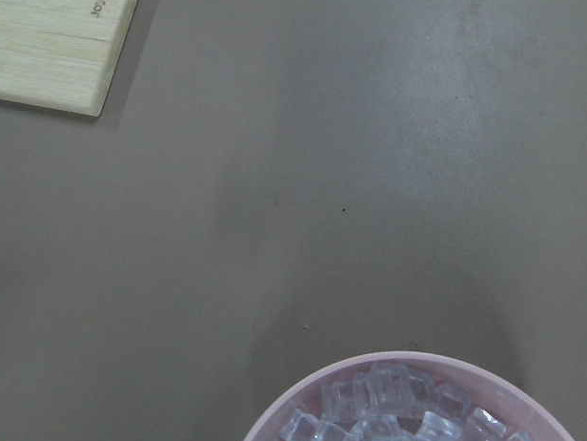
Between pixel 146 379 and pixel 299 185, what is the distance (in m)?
0.193

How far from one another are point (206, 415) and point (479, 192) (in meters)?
0.270

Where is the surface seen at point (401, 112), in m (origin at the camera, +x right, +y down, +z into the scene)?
(0.089, -0.089, 0.361)

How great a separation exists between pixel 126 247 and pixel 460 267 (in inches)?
10.52

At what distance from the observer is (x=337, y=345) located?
33.2 cm

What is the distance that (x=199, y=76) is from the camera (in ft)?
1.276

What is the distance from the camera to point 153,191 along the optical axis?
0.373 m

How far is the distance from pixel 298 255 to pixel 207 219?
8.2 centimetres

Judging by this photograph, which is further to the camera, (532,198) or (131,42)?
(131,42)

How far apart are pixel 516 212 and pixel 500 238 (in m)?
0.024

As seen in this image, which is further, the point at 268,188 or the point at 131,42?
the point at 131,42

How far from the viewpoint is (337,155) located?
36.0 cm

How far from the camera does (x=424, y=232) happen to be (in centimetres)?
34.0

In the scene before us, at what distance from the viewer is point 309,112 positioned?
371 millimetres

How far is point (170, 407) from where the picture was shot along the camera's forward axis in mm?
337

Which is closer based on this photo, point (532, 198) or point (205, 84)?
point (532, 198)

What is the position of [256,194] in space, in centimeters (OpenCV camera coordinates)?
(-3.0, -2.2, 36.2)

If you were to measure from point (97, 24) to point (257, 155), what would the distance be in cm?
19.1

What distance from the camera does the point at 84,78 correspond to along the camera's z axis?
1.260ft

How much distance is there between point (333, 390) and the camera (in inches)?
10.69

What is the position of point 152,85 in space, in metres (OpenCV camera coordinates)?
(-0.125, -0.120, 0.393)
